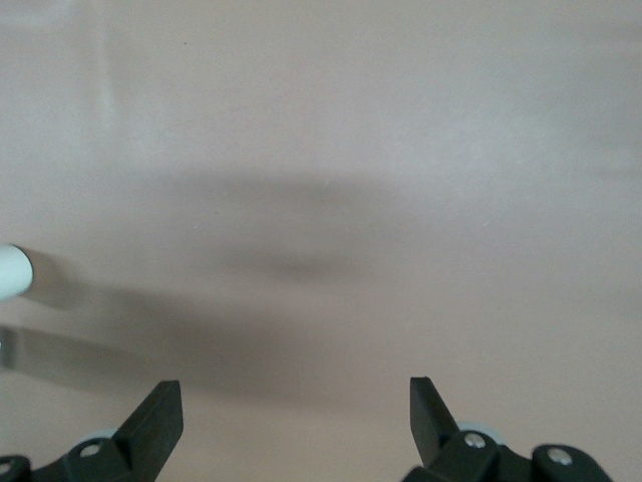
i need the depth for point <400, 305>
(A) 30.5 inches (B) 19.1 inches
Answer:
B
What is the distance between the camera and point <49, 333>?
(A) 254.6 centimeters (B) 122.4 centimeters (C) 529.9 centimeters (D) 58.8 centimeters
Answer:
D
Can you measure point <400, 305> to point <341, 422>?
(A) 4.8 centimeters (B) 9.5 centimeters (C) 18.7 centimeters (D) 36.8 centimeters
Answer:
C
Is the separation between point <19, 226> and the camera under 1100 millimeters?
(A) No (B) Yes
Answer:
B
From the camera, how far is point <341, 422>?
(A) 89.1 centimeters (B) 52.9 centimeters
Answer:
B
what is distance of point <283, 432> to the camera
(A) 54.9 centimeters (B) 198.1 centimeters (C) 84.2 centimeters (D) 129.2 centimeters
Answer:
A
